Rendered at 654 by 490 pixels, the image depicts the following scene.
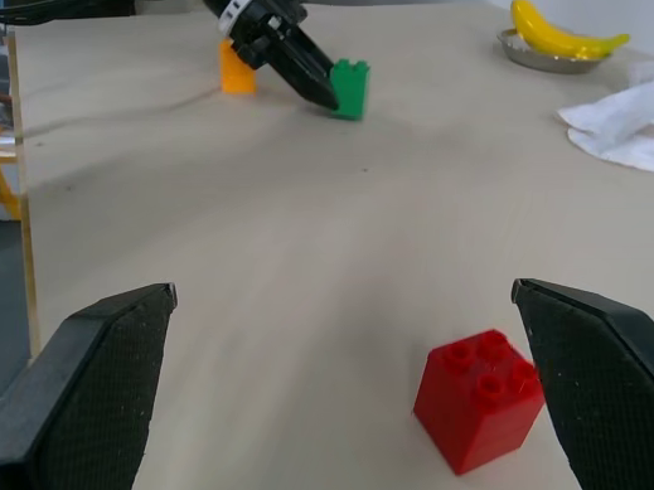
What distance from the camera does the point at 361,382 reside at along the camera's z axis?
211 millimetres

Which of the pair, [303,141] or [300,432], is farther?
[303,141]

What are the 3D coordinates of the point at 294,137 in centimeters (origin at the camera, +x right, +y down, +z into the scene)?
(-2.7, -8.6, 40.4)

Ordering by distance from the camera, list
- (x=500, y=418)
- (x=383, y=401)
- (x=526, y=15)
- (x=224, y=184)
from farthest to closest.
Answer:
(x=526, y=15) > (x=224, y=184) > (x=383, y=401) > (x=500, y=418)

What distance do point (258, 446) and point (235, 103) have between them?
0.342 meters

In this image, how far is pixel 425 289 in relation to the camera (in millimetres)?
262

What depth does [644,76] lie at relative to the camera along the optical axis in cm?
51.5

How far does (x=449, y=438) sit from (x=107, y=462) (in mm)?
138

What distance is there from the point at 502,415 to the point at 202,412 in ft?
0.366

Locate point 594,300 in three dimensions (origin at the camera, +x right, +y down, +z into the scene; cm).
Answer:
(4.4, 0.9, 8.1)

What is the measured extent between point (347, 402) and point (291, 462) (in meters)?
0.035

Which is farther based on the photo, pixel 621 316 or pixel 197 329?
pixel 197 329

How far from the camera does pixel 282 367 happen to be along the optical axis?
21.5cm

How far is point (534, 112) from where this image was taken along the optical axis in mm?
492

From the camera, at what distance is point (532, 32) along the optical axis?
63.8 cm

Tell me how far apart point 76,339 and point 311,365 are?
0.506 ft

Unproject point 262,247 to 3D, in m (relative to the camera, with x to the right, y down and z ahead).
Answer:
(-0.037, 0.001, 0.283)

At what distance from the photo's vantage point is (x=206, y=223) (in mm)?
300

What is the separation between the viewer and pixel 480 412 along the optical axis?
0.523ft

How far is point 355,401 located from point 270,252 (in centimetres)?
10.6

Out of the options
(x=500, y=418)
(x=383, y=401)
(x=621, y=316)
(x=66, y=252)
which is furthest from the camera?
(x=66, y=252)

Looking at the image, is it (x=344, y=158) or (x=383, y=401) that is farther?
(x=344, y=158)

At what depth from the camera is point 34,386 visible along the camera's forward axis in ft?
0.202
